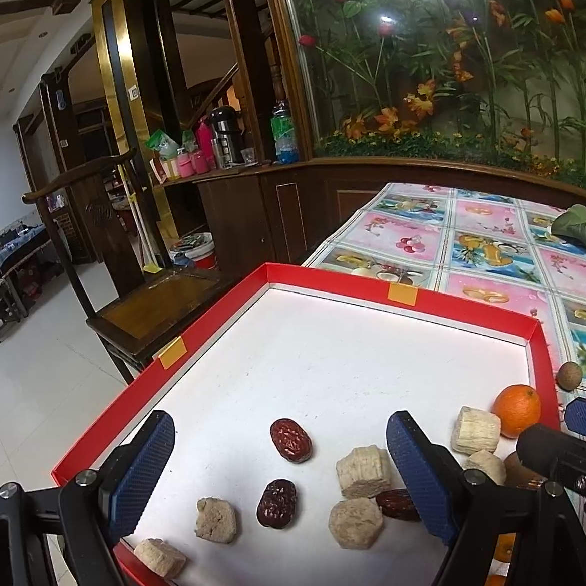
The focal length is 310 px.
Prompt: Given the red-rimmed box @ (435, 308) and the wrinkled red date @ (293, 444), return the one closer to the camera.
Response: the wrinkled red date

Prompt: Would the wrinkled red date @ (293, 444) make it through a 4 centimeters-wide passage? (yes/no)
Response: yes

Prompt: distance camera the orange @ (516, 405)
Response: 13.5 centimeters

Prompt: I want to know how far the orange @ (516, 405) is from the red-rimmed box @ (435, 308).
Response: 11.6 centimeters

